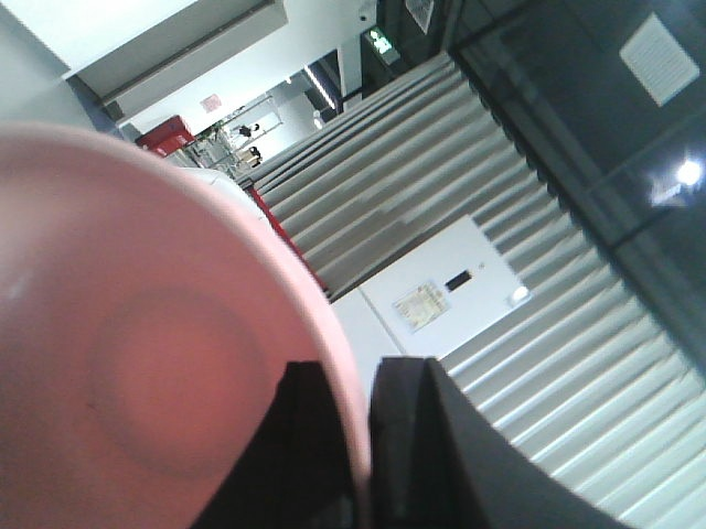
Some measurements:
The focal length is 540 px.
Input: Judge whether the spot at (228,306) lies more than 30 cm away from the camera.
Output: no
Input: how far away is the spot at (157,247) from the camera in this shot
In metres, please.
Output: About 0.143 m.
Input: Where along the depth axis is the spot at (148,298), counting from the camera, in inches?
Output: The camera is 6.1 in from the spot at (148,298).
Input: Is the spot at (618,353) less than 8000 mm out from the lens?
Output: yes
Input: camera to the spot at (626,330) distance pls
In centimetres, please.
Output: Maybe 313.6 cm.
